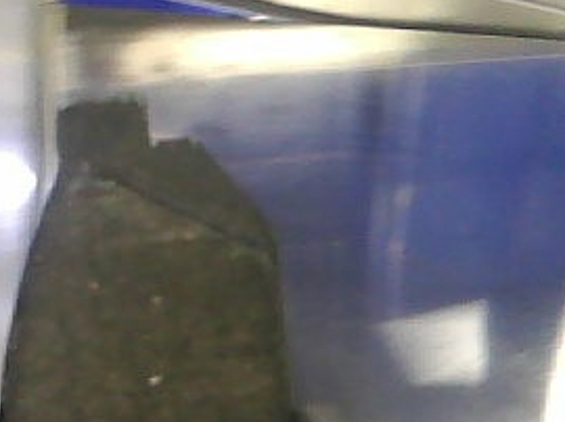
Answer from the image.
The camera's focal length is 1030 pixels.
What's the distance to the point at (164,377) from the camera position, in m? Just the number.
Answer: 0.113
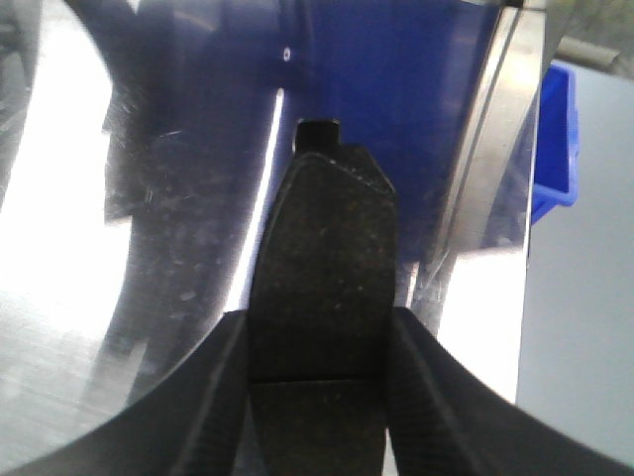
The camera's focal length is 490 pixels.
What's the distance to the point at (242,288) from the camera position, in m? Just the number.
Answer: 0.333
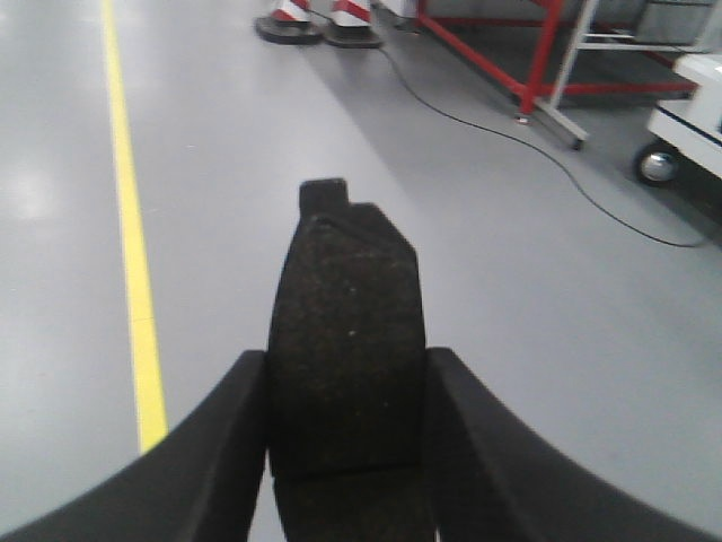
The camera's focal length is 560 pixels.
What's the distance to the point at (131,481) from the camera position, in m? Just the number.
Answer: 0.078
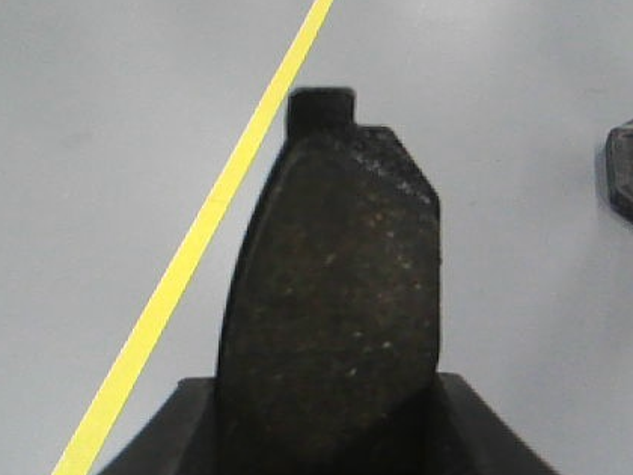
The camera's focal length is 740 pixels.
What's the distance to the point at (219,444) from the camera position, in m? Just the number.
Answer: 0.123
